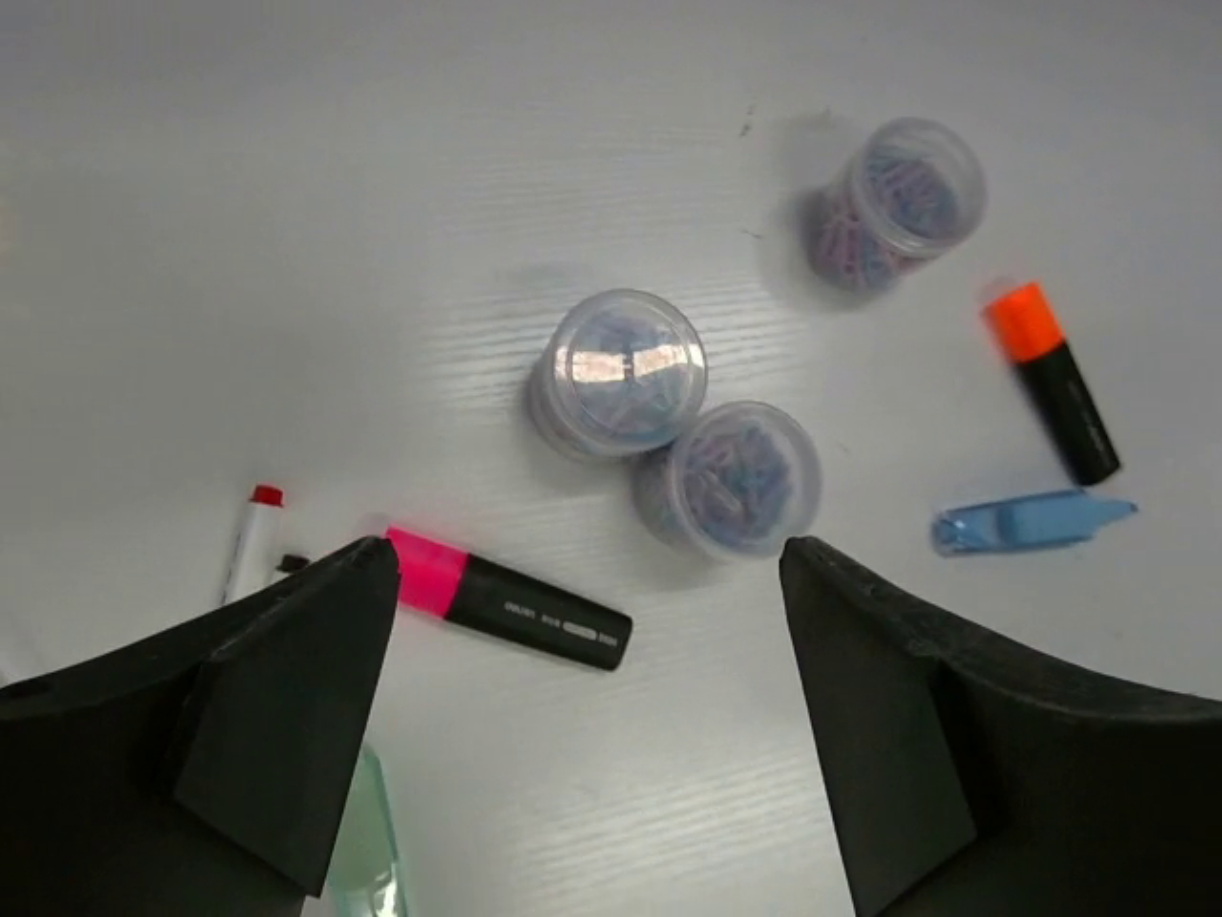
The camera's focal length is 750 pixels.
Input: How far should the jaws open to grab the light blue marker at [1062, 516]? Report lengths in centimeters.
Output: It measures about 2.7 cm.
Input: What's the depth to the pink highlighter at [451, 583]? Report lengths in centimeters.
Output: Approximately 28.0 cm.
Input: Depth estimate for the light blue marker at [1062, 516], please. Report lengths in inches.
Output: Its depth is about 14.0 in.
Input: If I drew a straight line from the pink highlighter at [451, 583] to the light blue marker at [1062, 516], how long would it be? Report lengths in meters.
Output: I get 0.287 m.
